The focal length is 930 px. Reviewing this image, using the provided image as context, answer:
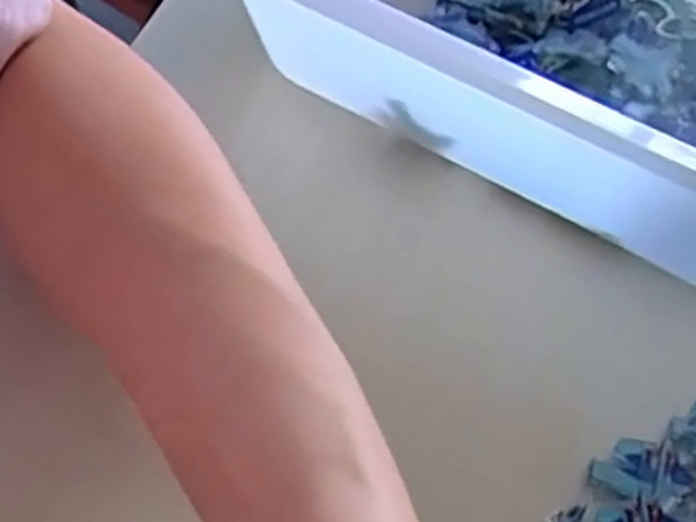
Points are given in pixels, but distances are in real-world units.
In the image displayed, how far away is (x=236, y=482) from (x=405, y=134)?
0.209 metres

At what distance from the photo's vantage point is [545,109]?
29.4cm

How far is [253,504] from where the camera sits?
0.199 metres

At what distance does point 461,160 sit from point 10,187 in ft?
0.552

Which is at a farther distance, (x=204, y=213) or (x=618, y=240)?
(x=618, y=240)

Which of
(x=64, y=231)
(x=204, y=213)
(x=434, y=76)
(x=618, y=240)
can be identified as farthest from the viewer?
(x=618, y=240)

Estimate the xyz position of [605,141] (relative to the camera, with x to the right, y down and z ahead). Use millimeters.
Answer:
(81, -38, 287)

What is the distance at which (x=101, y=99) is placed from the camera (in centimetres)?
28.7

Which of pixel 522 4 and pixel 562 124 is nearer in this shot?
pixel 562 124

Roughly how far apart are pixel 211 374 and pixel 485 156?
0.573 ft

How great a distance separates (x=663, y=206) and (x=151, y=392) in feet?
0.564

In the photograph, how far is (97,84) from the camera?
0.952ft

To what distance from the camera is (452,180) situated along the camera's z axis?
1.265 ft

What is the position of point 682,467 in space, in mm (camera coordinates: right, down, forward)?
(111, 69, 302)

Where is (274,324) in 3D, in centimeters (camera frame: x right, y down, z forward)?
(-1.7, 1.5, 22.3)

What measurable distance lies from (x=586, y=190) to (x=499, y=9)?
14.4 centimetres

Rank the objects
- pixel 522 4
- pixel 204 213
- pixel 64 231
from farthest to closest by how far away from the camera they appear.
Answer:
pixel 522 4 > pixel 64 231 > pixel 204 213

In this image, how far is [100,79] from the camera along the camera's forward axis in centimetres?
29.2

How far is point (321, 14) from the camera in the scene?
1.073 ft

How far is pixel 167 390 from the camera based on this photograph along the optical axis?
23.8 centimetres

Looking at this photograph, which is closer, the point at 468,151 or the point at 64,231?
the point at 64,231

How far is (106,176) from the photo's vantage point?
26.4cm

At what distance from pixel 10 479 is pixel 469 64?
192mm
